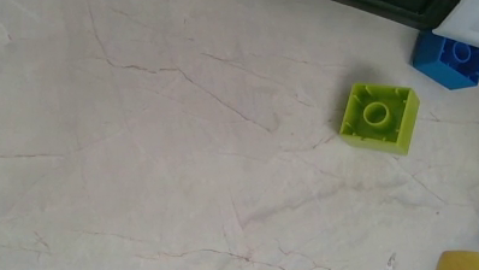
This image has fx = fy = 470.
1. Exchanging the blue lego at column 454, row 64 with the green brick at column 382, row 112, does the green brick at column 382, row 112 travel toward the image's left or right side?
right
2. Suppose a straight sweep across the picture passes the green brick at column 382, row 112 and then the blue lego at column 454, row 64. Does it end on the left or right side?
right
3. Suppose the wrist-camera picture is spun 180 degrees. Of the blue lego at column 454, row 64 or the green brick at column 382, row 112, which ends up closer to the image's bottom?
the blue lego
